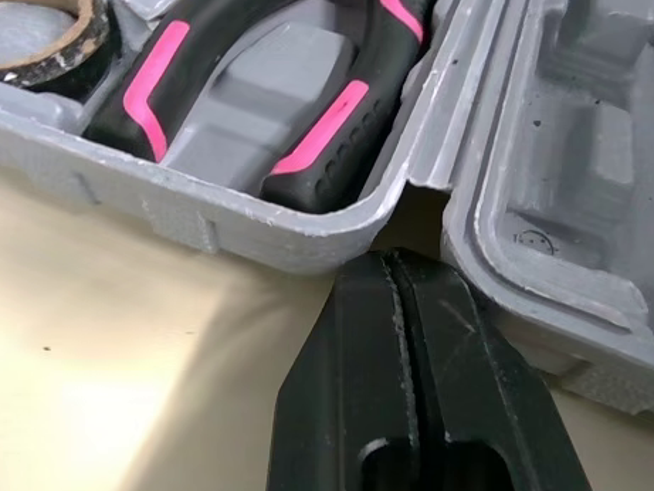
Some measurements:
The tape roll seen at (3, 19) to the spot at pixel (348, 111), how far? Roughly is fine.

3 inches.

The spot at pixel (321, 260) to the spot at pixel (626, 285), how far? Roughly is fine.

2 inches.

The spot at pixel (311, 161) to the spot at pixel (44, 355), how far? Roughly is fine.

2 inches.

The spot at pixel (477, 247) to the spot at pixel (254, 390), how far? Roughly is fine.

2 inches.

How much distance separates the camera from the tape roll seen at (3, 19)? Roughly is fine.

5 inches.

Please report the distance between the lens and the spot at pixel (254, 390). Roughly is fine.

4 inches.

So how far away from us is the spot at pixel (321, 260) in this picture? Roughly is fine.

3 inches.

